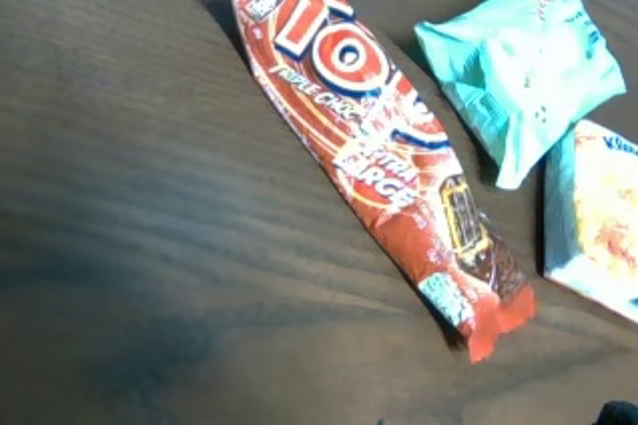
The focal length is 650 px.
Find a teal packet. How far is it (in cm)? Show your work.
Position in the image: (524, 69)
Endpoints: (488, 3), (563, 133)
Size in the image = √((563 - 488)² + (133 - 3)²) = 150 px
True size ≈ 6.7 cm
Distance from the camera = focal length · true size / size in the image = 650 · 6.7 / 150 = 29.0 cm
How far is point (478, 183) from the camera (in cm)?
27.7
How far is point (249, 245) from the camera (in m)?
0.22
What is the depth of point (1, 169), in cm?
19.7
